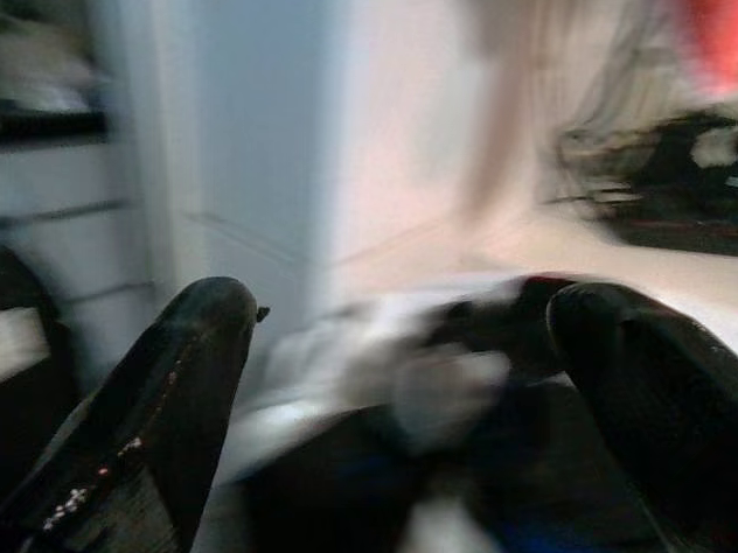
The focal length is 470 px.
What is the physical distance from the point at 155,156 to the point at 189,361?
1.037 ft

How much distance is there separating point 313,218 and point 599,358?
0.735 ft

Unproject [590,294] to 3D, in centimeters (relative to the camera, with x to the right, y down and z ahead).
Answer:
(4.1, 0.3, 8.9)

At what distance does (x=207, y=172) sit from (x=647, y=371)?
0.315 m

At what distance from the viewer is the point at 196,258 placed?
372 millimetres

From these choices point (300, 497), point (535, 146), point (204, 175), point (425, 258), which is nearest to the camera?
point (300, 497)

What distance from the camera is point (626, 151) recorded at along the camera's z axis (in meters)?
0.660

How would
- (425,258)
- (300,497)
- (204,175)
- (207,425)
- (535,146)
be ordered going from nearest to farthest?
(207,425), (300,497), (204,175), (425,258), (535,146)

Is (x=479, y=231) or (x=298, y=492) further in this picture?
(x=479, y=231)

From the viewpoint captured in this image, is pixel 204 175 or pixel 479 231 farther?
pixel 479 231

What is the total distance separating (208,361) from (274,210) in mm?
241

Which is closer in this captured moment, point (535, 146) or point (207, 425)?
point (207, 425)

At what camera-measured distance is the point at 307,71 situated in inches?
10.03

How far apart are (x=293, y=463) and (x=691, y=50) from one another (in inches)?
10.53

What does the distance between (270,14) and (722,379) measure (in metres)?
0.268

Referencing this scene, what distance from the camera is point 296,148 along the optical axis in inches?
10.93

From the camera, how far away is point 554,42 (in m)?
0.434

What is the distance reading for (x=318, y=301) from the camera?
0.313 meters

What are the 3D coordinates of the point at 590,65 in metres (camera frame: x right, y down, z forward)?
(0.234, -0.224, 0.500)

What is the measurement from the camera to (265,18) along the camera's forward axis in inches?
10.18

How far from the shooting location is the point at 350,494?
14.3cm

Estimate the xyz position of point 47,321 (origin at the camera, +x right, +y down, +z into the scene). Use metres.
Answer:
(-0.258, 0.036, 0.379)

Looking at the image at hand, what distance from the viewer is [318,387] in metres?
0.214
